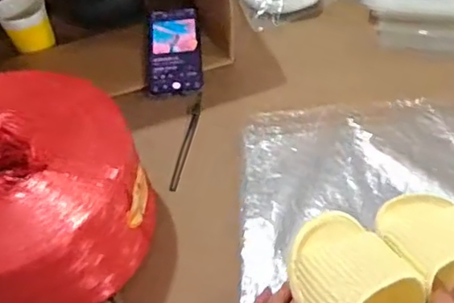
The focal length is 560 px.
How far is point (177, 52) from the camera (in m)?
0.820
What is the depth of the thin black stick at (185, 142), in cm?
73.0
